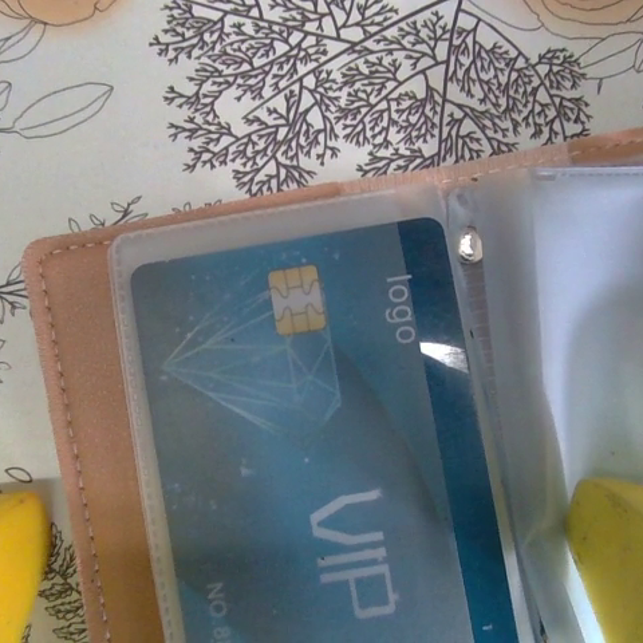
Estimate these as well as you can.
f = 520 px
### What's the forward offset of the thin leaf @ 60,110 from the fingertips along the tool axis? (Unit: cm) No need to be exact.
4 cm.

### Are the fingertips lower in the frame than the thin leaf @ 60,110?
Yes.

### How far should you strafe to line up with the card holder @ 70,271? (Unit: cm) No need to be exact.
Left by 4 cm.

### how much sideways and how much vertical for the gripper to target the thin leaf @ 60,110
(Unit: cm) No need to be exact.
Left by 5 cm and up by 6 cm.

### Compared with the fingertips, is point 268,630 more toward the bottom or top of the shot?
Bottom.

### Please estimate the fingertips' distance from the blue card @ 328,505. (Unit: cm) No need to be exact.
1 cm.

